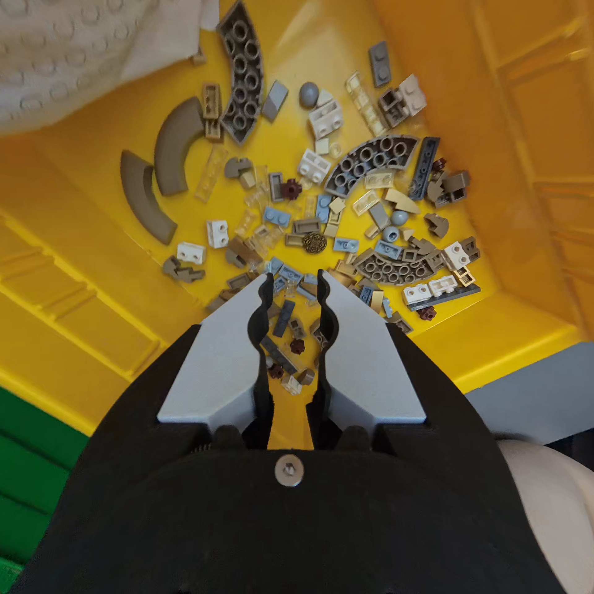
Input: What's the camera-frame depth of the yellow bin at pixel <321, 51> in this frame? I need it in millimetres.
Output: roughly 123 mm
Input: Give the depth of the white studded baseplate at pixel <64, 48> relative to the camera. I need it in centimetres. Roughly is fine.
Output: roughly 7 cm
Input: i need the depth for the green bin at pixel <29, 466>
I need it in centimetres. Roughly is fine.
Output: roughly 17 cm
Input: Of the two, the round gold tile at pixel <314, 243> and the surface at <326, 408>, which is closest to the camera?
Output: the surface at <326, 408>
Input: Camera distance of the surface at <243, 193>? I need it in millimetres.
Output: roughly 153 mm
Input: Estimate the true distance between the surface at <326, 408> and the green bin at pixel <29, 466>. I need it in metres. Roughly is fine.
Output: roughly 0.23 m
